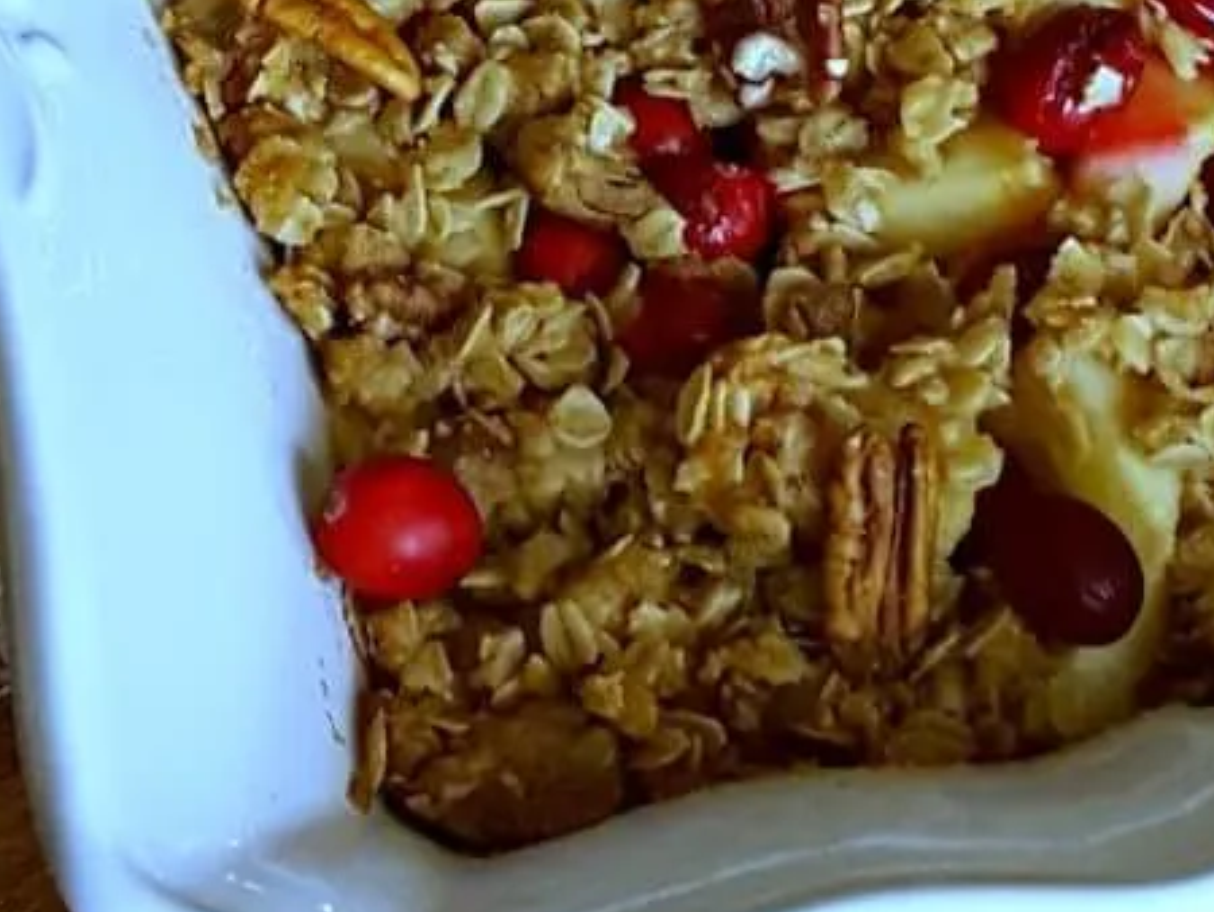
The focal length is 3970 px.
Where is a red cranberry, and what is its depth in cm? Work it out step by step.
Location: (1058, 562)
Edge pixels: (988, 492), (1129, 632)
Size in pixels = √((1129 − 988)² + (632 − 492)²) = 199 px
Real size ≈ 2.2 cm
Depth = focal length × real size ÷ size in pixels = 3970 × 2.2 ÷ 199 = 43.9 cm
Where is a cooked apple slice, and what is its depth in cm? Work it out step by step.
Location: (1112, 481)
Edge pixels: (1072, 354), (1129, 713)
Size in pixels = √((1129 − 1072)² + (713 − 354)²) = 363 px
Real size ≈ 4.2 cm
Depth = focal length × real size ÷ size in pixels = 3970 × 4.2 ÷ 363 = 45.9 cm
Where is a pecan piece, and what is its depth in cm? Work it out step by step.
Location: (880, 549)
Edge pixels: (867, 670), (907, 424)
Size in pixels = √((907 − 867)² + (670 − 424)²) = 249 px
Real size ≈ 2.8 cm
Depth = focal length × real size ÷ size in pixels = 3970 × 2.8 ÷ 249 = 44.6 cm
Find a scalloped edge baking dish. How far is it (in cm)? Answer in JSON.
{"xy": [227, 384], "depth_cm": 44.6}
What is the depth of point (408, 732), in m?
0.45
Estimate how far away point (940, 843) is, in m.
0.42
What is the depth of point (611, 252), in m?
0.47
